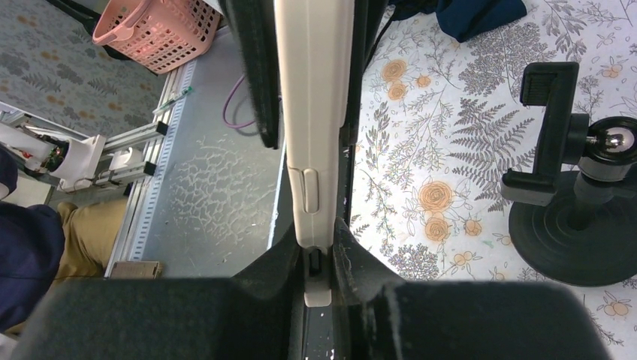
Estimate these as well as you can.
I need to know if the black round-based clamp phone stand near (560, 142) is closer than 30 centimetres to the camera. Yes
What's the as-the-crow-flies distance from the black round-based clamp phone stand near (560, 142) to the surface at (92, 292)? 19.5 centimetres
Along the viewing direction, how far away is the surface at (432, 164)? 41.4 centimetres
Camera distance of the surface at (167, 143)? 76.7 centimetres
